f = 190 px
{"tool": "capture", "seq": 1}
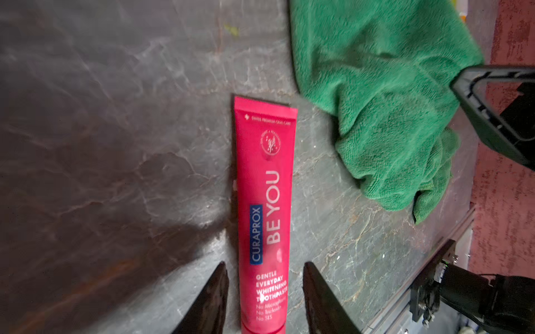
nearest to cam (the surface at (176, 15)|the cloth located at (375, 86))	The surface at (176, 15)
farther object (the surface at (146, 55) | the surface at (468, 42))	The surface at (468, 42)
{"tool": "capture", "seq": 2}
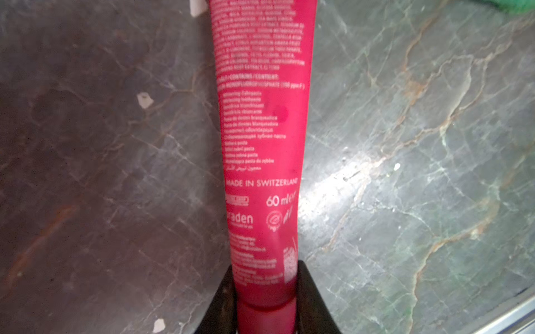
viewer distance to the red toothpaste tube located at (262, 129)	73mm
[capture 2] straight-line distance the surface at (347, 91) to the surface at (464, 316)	159mm
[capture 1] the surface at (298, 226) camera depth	151mm
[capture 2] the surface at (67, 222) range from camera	95mm
